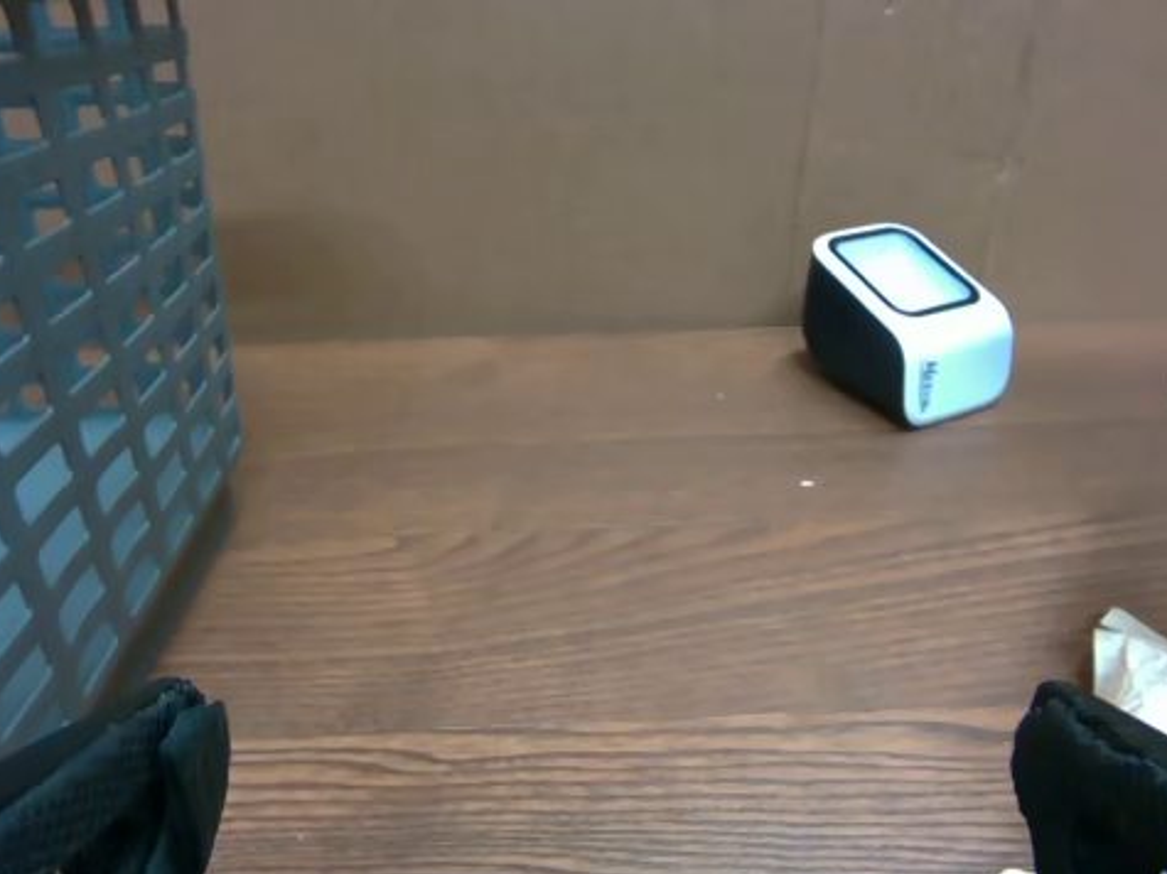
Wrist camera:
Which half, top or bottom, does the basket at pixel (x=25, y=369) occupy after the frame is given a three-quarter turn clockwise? bottom
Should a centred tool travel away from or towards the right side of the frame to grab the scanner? towards
